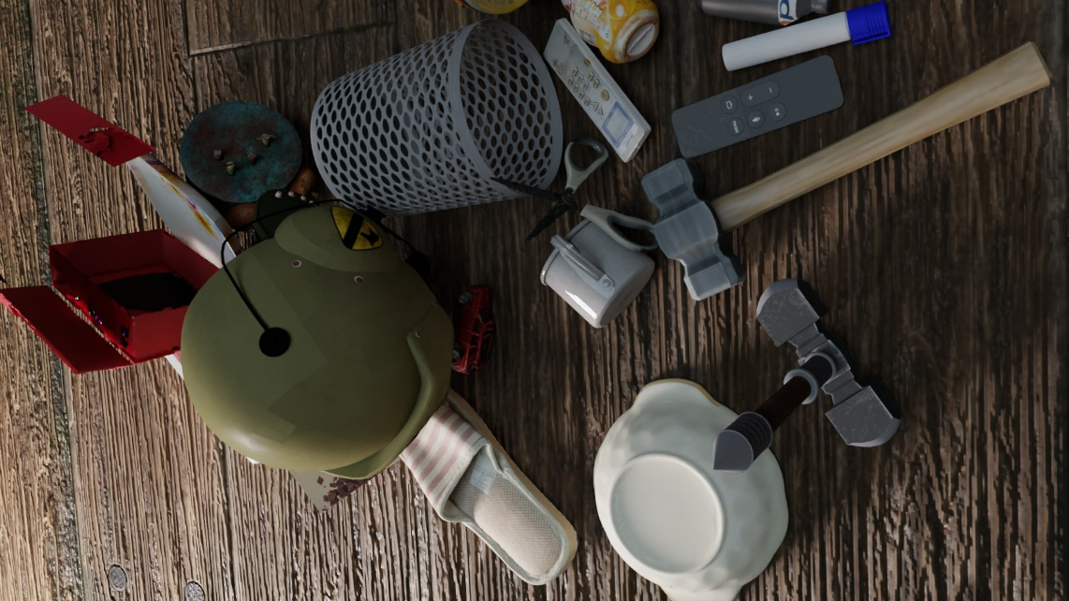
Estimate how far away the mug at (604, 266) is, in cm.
76.0
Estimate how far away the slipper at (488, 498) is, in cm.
87.6
